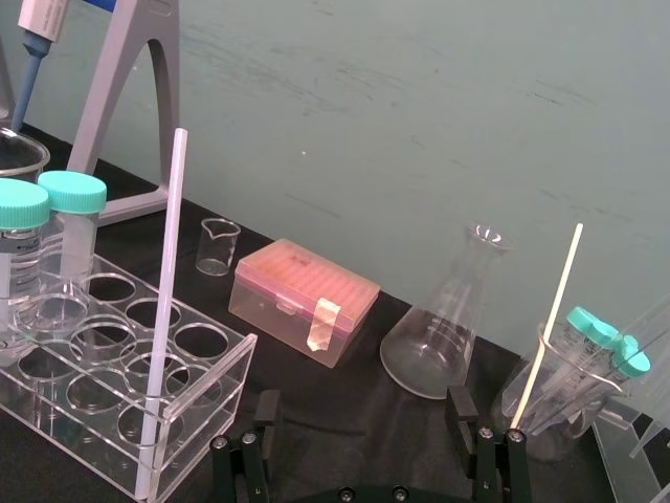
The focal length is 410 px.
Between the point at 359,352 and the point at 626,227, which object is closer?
the point at 359,352

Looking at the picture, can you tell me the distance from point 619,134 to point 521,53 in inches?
7.30

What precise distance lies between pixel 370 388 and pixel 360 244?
45.8 cm

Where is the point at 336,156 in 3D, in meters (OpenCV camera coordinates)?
(-0.005, -0.185, 0.752)

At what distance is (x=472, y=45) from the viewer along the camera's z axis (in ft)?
2.050

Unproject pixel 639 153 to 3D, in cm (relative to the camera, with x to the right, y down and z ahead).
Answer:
(43.9, -15.3, 59.8)

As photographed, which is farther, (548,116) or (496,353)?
(548,116)

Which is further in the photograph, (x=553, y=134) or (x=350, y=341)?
(x=553, y=134)

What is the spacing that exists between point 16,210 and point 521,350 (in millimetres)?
758

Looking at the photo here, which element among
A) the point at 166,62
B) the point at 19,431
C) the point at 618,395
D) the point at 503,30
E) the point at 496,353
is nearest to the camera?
the point at 19,431

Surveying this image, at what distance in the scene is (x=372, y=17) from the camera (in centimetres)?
66.0

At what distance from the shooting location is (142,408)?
18.9 centimetres

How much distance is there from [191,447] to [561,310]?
0.659m

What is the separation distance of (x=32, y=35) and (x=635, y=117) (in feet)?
2.410

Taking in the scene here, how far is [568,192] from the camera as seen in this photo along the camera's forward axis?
64.4 centimetres

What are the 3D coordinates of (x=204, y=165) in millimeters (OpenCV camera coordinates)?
(-278, -193, 852)

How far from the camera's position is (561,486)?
325mm

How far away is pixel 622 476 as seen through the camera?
349mm

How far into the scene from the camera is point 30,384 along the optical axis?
0.717 feet

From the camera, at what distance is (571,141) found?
24.47 inches

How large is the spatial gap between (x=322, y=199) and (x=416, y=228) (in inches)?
7.27

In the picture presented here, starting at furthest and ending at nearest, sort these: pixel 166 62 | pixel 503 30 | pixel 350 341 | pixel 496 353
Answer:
pixel 503 30
pixel 496 353
pixel 166 62
pixel 350 341

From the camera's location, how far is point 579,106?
604 millimetres
